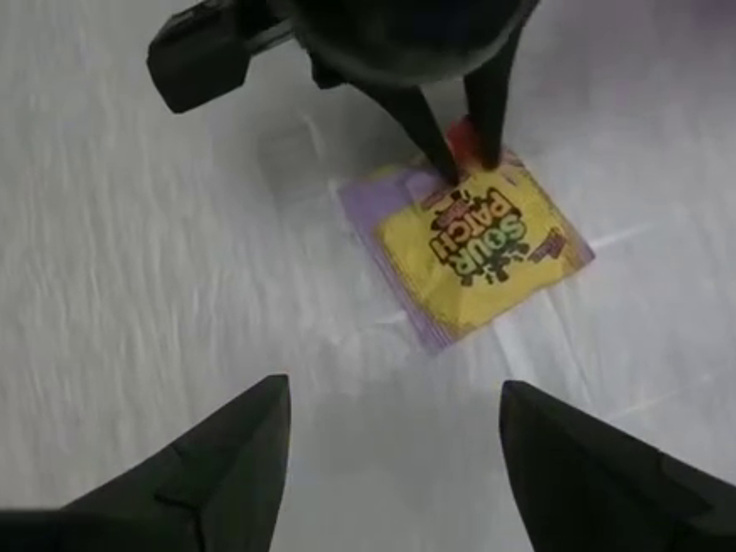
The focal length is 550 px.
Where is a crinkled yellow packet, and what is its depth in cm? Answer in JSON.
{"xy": [475, 243], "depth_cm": 22.5}
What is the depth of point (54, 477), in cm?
24.3
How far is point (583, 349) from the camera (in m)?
0.220
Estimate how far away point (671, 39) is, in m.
0.232
